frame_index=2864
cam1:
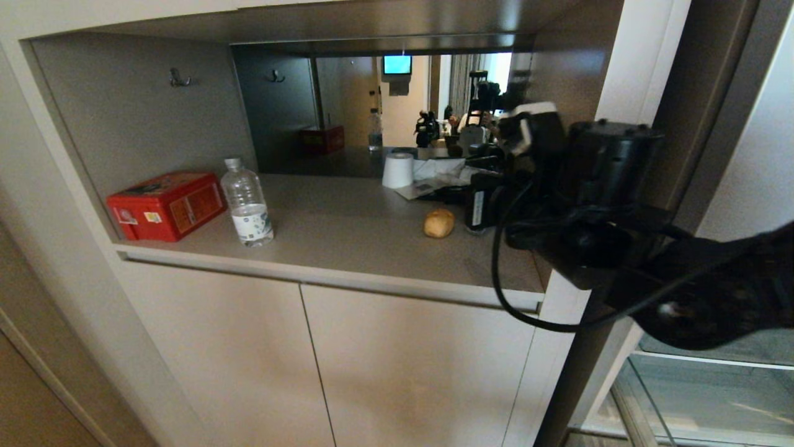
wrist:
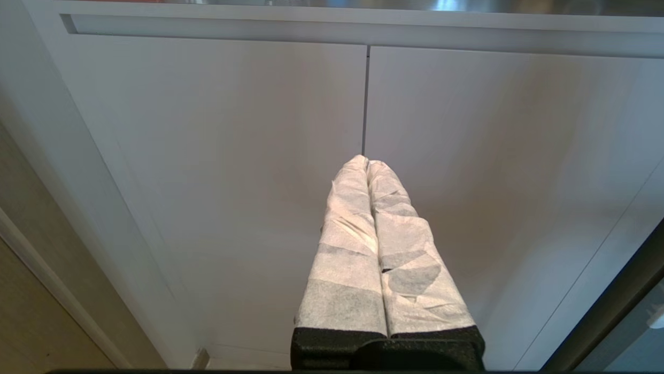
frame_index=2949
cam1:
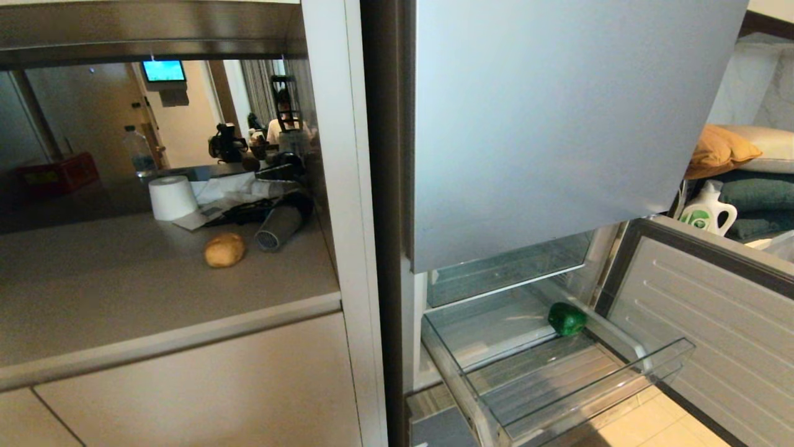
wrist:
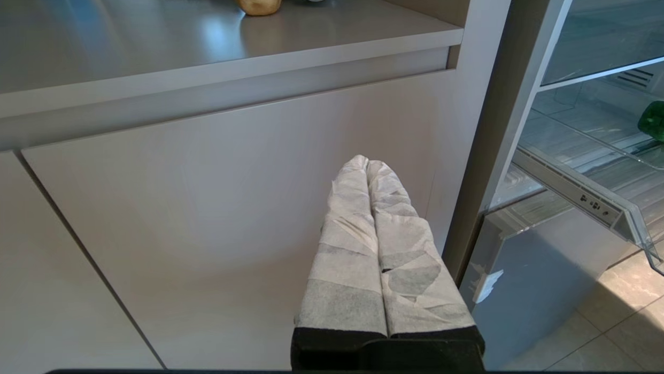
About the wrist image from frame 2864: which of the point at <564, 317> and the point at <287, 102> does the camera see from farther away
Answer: Between the point at <564, 317> and the point at <287, 102>, the greater distance from the camera belongs to the point at <564, 317>.
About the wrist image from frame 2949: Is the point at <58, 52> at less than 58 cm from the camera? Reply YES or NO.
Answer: YES
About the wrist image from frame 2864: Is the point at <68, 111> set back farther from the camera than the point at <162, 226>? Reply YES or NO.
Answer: NO
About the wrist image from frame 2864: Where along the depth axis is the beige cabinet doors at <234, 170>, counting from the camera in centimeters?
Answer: Relative to the camera, the beige cabinet doors at <234, 170> sits at a depth of 67.3 cm.
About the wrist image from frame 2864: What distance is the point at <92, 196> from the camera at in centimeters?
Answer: Seen from the camera, the point at <92, 196> lies at a depth of 79.7 cm.
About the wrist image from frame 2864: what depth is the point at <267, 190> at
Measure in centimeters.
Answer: The range from the camera to the point at <267, 190> is 68.7 cm.
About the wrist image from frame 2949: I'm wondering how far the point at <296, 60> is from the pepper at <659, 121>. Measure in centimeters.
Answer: Straight-line distance, the pepper at <659, 121> to the point at <296, 60>: 79.6 cm.
